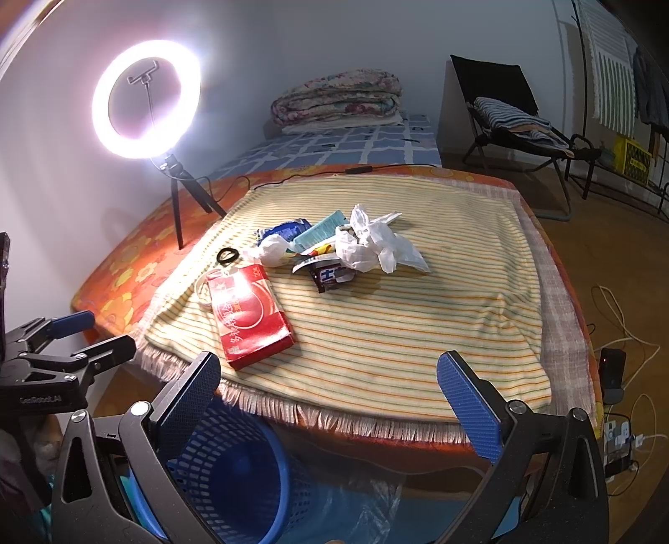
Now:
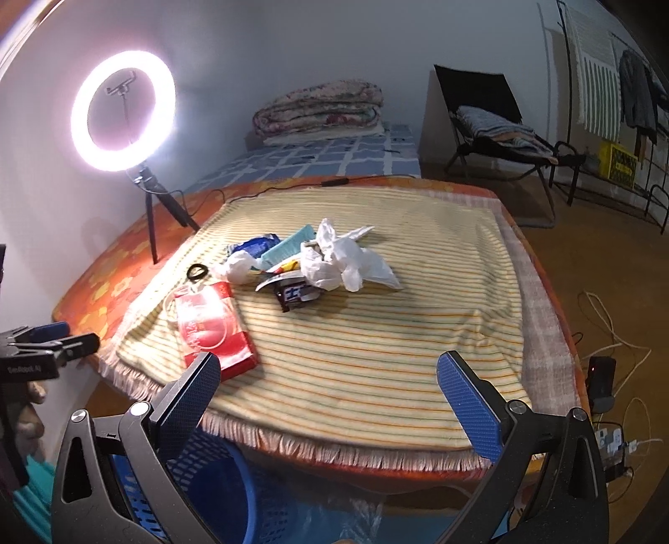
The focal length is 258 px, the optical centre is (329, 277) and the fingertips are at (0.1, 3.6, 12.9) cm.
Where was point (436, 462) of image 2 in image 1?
[465, 434]
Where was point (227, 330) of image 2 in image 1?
[264, 310]
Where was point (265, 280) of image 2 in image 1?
[300, 262]
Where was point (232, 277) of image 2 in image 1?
[266, 260]
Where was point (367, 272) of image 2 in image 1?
[400, 256]
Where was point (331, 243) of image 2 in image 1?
[367, 227]
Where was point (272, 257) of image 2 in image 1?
[304, 241]
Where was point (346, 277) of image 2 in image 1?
[383, 259]
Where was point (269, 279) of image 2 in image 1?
[304, 261]
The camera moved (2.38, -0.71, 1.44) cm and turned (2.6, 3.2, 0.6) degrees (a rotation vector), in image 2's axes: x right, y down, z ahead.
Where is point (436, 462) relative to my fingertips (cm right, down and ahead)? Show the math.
In image 1: (465, 434)
Lens distortion: too large to triangulate
Depth ~ 16.3 cm
Right of the camera ~ 9.1 cm
Down from the camera ~ 15.6 cm
From the fingertips = (right, down, depth) - fingertips = (9.1, 15.6, 16.3) - (0.1, 3.6, 12.9) = (9.0, 12.0, 3.4) cm
Between the fingers? no
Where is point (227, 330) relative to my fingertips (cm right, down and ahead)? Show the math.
In image 1: (264, 310)
Lens distortion: too large to triangulate
Depth ~ 27.1 cm
Right of the camera ~ -11.5 cm
Down from the camera ~ 5.9 cm
From the fingertips = (right, down, depth) - fingertips = (-11.5, 5.9, 27.1) - (0.1, 3.6, 12.9) = (-11.6, 2.3, 14.2) cm
Between the fingers? no
